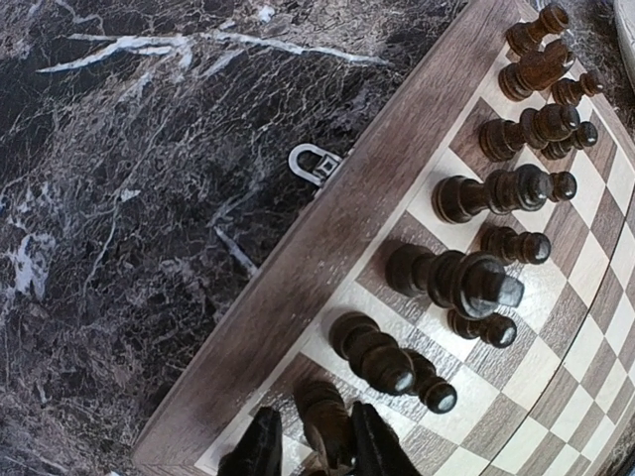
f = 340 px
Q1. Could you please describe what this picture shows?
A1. A close view from above shows dark brown chess pieces lined up along one side of a checkered board, with dark gripper fingers reaching in at the bottom.

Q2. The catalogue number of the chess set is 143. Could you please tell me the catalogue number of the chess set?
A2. It is 143.

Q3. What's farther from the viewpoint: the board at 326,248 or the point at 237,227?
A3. The point at 237,227

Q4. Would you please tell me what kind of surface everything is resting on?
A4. It is a dark, marble-like surface with white veins.

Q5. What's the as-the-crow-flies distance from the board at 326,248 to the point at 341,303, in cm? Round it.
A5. 2 cm

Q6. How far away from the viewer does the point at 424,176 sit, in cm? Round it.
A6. 12 cm

